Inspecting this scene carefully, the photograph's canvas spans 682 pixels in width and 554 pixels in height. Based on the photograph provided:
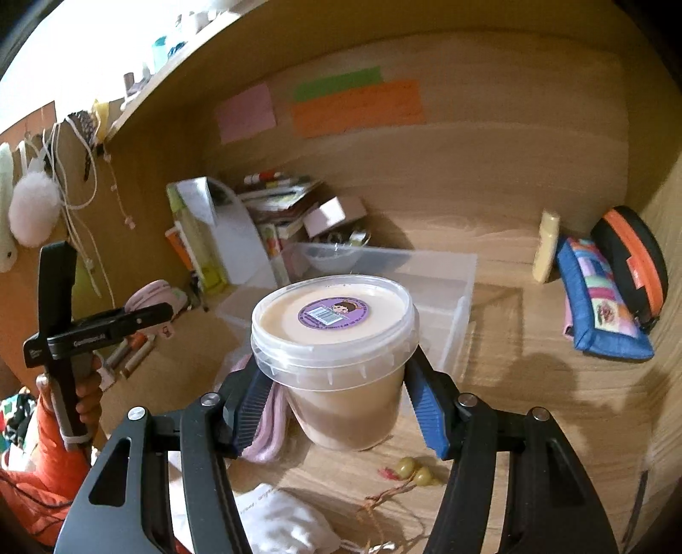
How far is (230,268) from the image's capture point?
461mm

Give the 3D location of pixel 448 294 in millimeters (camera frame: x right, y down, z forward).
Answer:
(135, 14, 298)

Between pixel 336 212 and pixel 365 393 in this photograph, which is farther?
pixel 336 212

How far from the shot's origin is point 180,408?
0.853 ft

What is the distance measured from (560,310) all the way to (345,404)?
327 mm

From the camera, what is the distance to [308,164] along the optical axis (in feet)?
1.335

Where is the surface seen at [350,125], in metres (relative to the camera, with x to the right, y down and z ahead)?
(0.020, -0.233, 0.338)

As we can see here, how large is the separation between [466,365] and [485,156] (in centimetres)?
26.5

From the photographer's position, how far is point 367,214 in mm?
417

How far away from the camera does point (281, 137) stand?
0.393 meters

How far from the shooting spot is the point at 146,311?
0.644 feet

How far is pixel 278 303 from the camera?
11.4 cm

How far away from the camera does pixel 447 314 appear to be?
29.8 centimetres

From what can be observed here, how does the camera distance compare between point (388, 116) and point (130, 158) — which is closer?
point (388, 116)

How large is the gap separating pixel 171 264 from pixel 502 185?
1.957 ft

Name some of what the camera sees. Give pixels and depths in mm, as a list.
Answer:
- lidded beige tub [335,350]: 82 mm

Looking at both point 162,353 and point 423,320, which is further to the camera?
point 162,353

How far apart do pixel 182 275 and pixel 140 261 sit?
0.104 m
